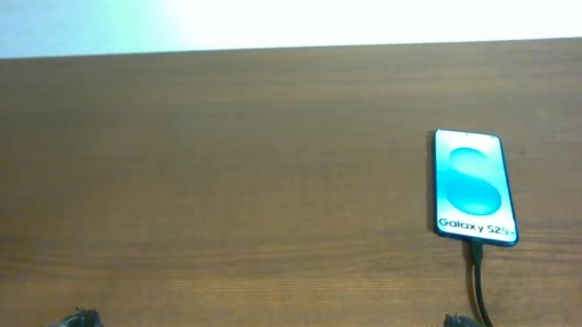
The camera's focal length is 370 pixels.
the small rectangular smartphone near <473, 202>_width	0.078 meters
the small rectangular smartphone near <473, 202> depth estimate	0.379 meters
